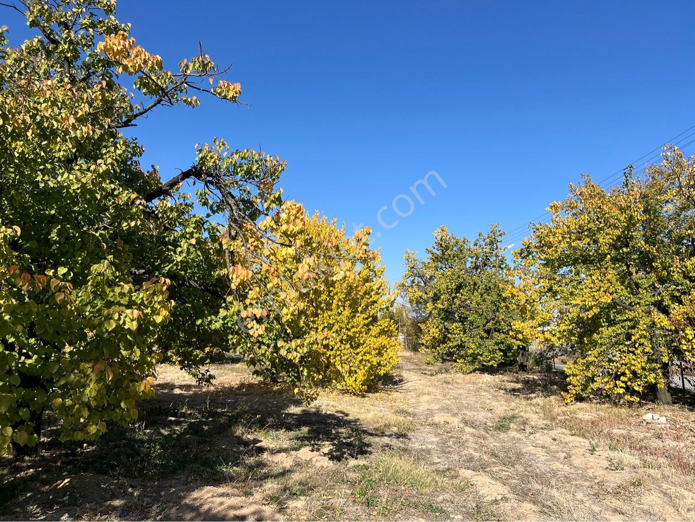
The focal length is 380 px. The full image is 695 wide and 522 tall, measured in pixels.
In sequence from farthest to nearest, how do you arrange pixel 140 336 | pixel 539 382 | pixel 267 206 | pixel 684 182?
pixel 539 382
pixel 684 182
pixel 267 206
pixel 140 336

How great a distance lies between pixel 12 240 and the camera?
4668 mm

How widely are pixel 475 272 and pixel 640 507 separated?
61.3 feet

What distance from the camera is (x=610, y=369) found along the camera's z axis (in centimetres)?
1123

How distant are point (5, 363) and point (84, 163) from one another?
12.7 ft

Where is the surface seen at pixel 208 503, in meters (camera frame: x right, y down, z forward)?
(-1.94, 3.39, 5.36)

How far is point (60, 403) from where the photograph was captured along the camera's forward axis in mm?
3084

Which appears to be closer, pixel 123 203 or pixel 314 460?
pixel 123 203

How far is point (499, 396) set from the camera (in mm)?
15492

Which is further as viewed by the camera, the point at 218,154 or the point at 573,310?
the point at 573,310

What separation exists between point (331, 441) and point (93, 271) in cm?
709

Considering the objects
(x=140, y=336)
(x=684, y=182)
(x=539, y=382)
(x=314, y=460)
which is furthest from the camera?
(x=539, y=382)

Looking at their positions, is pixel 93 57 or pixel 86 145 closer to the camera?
pixel 86 145

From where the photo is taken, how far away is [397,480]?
6895 millimetres

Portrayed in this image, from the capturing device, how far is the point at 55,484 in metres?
5.47

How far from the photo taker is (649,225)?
11695mm

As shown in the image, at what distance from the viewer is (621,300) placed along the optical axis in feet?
37.9

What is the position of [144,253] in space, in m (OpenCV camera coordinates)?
(-3.73, -0.13, 7.04)

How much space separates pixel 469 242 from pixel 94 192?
22.8m

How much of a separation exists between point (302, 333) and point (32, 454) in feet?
16.1

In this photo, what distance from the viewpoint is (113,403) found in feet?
11.7

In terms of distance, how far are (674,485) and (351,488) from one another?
5.60 m

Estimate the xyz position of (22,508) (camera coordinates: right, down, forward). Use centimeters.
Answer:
(-398, 303, 470)
